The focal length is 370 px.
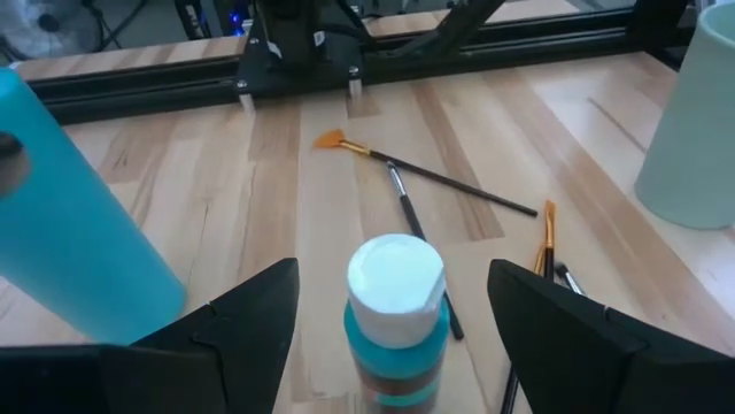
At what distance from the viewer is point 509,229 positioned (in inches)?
9.13

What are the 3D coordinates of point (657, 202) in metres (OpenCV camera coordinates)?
(0.177, -0.005, 0.227)

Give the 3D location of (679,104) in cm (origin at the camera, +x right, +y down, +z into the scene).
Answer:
(16.5, -5.7, 19.6)

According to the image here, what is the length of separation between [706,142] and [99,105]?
478 mm

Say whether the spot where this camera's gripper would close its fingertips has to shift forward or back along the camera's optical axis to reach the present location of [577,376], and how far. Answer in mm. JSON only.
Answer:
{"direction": "back", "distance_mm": 41}

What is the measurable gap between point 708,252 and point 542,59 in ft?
0.80

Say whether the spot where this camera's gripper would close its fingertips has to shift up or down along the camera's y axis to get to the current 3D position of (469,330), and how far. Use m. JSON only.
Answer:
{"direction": "down", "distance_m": 0.042}

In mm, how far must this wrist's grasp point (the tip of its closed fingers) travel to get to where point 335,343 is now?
97

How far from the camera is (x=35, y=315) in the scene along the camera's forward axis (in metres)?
0.21

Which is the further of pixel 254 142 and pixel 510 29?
pixel 510 29

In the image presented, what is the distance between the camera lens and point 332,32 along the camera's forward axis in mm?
368

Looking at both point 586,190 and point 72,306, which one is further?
point 586,190

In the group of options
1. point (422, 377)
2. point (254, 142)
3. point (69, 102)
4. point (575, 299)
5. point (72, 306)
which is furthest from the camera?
point (69, 102)

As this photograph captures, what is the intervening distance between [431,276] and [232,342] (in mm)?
53

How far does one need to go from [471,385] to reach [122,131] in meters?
0.37

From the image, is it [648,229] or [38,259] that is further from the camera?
[648,229]

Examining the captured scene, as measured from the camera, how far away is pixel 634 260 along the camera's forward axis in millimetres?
209

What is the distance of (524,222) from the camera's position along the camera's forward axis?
23.5 centimetres

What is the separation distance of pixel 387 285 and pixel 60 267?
13.5 cm

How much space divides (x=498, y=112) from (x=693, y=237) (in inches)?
6.57

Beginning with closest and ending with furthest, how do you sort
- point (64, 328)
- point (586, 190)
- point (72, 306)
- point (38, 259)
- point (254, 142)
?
point (38, 259) < point (72, 306) < point (64, 328) < point (586, 190) < point (254, 142)

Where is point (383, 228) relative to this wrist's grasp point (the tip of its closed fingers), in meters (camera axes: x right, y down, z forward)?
(-0.002, -0.008, 0.132)

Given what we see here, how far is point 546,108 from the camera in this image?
1.052 feet

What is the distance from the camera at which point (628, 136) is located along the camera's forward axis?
28.7cm

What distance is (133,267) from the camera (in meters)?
0.17

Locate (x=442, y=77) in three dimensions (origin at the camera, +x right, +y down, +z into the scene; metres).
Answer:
(0.073, -0.134, 0.372)

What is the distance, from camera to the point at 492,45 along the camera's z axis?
0.38 metres
